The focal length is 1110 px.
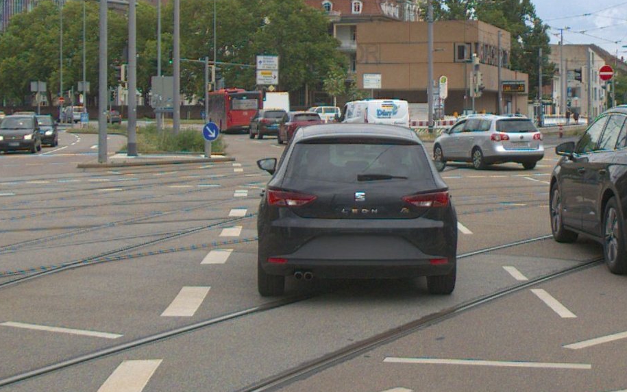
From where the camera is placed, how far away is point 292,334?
7.91 m

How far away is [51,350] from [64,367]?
43 centimetres

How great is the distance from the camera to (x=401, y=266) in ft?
28.6

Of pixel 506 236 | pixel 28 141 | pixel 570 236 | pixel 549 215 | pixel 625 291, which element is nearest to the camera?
pixel 625 291

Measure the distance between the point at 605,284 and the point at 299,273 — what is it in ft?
9.14

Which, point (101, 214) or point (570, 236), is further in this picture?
point (101, 214)

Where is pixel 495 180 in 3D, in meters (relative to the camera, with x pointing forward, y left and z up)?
(25.44, -4.22, 0.33)

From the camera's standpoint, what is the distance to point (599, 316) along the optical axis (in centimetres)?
836

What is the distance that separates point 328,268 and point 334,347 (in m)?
1.04

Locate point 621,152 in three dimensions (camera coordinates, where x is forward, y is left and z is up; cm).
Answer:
(1103, -312, 41)

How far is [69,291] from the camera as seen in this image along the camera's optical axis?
10.1 m

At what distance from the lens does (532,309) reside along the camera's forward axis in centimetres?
876

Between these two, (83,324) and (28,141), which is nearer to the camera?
(83,324)

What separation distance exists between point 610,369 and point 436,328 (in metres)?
1.71

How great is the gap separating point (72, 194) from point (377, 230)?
45.7 ft

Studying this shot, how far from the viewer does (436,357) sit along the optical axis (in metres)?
7.14

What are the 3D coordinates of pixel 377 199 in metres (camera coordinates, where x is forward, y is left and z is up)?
(8.69, -0.51, -0.03)

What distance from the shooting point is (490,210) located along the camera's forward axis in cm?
1751

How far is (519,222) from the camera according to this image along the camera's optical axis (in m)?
15.7

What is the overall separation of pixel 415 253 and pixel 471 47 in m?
70.5

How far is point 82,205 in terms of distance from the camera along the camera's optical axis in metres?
19.1

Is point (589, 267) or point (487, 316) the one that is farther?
point (589, 267)

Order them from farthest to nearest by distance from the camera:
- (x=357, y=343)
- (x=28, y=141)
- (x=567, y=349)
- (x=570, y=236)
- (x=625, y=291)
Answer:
1. (x=28, y=141)
2. (x=570, y=236)
3. (x=625, y=291)
4. (x=357, y=343)
5. (x=567, y=349)
